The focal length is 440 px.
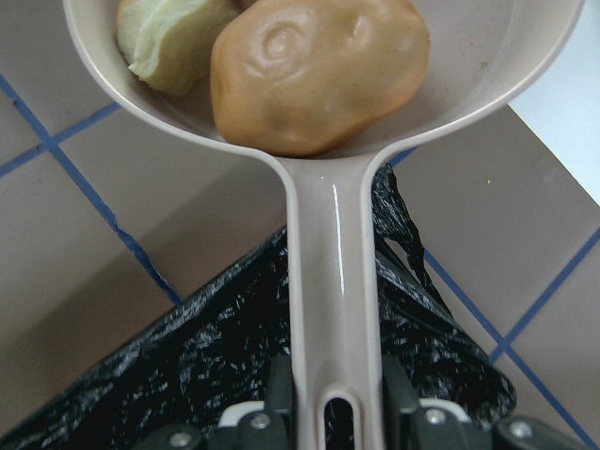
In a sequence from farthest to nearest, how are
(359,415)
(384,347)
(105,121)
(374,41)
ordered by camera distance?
(105,121) > (384,347) > (374,41) > (359,415)

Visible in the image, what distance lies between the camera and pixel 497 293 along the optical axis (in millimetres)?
512

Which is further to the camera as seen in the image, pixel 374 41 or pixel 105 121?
pixel 105 121

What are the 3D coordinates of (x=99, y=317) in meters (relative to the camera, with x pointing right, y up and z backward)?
(-0.186, -0.086, -0.409)

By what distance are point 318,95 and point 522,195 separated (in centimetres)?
46.9

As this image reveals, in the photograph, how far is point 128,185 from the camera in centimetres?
44.6

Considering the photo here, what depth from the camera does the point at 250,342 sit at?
0.36 metres

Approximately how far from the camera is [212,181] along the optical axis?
0.47 m

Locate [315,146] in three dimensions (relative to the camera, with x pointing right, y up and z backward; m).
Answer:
(0.006, 0.034, -0.188)

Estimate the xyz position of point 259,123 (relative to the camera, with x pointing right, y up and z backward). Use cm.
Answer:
(-1.7, 4.2, -18.1)

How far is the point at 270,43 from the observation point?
0.18m

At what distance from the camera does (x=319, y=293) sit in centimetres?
15.0

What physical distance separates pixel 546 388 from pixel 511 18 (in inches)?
17.60

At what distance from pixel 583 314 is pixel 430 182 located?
0.25 m

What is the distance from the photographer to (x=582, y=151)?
0.59 meters

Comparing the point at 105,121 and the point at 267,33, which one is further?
the point at 105,121

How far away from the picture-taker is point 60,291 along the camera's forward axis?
1.334 feet

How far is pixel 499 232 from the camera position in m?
0.53

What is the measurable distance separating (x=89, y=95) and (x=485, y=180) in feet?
1.53

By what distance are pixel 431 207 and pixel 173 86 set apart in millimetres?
381

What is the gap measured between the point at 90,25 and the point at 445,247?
0.43 metres

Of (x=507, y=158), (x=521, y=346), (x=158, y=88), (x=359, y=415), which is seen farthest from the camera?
(x=507, y=158)

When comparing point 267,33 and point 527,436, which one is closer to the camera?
point 527,436
